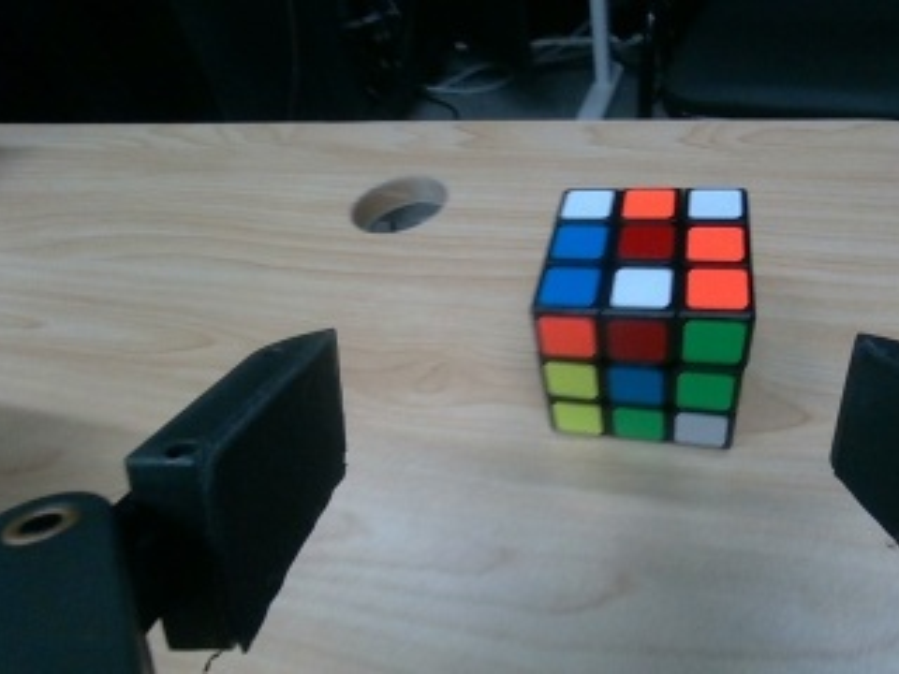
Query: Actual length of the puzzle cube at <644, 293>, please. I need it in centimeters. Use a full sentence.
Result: The true length of the puzzle cube at <644, 293>, not its pixel size, is 7.5 centimeters.
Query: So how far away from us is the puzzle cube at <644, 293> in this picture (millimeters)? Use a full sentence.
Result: The depth of the puzzle cube at <644, 293> is 155 millimeters.
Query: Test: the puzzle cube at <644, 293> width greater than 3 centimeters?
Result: yes
